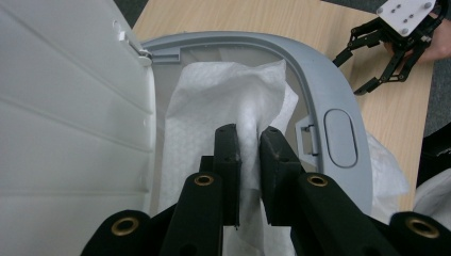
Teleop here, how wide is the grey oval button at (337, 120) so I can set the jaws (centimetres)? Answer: It measures about 2.0 cm.
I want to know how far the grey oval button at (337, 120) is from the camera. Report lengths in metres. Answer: Roughly 0.164 m.
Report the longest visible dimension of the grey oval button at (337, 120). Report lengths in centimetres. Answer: 4.0 cm or so.
